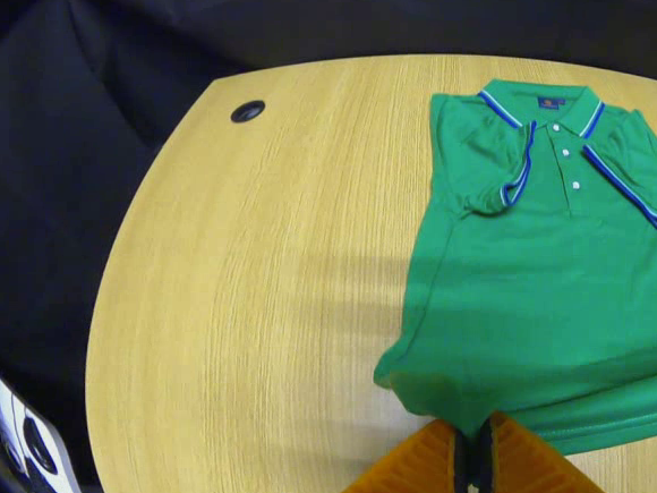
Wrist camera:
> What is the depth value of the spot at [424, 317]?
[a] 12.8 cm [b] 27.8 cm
b
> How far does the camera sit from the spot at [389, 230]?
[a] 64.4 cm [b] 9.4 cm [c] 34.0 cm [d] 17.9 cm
c
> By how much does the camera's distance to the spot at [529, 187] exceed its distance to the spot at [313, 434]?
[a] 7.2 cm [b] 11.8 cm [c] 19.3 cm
a
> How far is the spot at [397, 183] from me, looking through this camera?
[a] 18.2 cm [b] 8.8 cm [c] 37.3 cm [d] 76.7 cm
c
